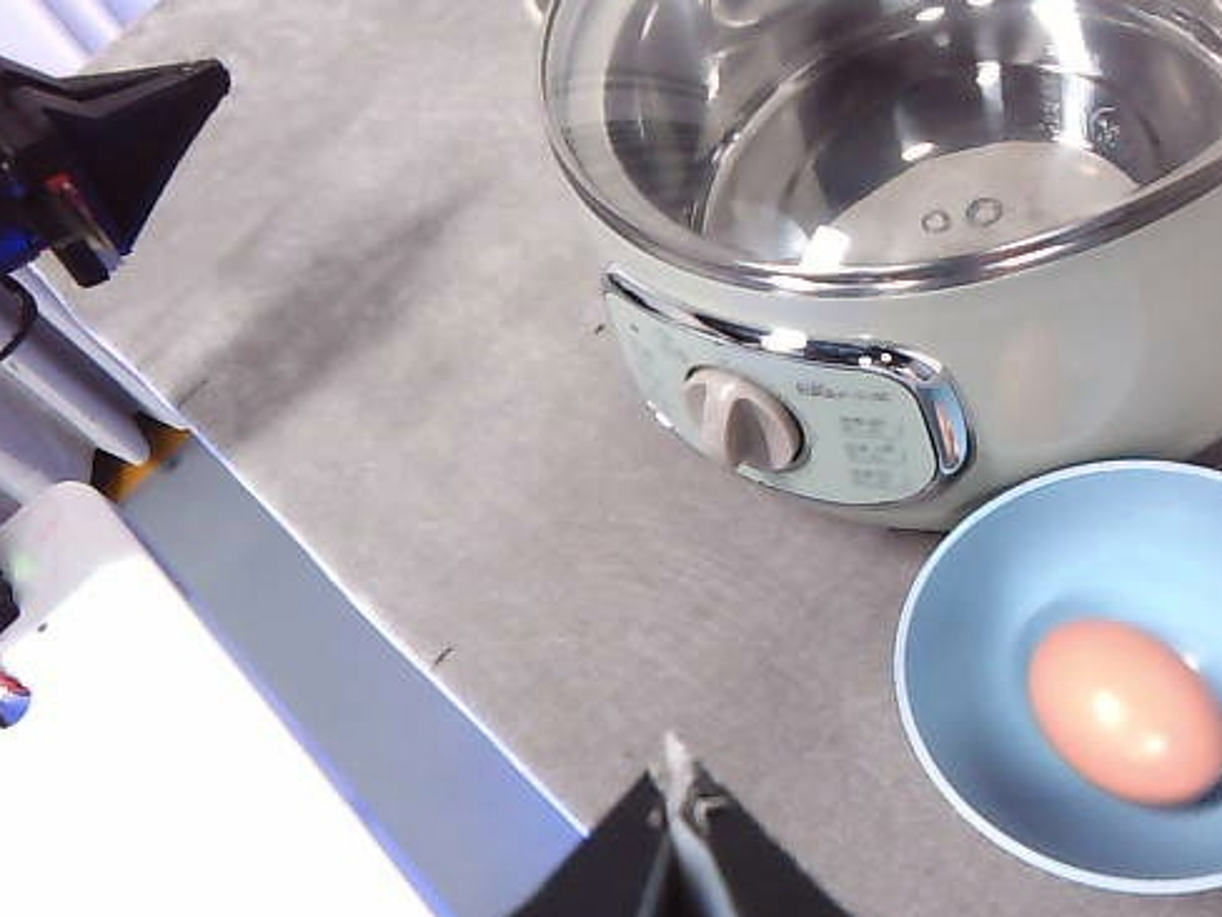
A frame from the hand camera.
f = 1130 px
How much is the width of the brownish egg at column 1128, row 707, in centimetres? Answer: 4.1 cm or so.
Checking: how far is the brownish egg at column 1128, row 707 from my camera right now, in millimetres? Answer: That's 304 mm.
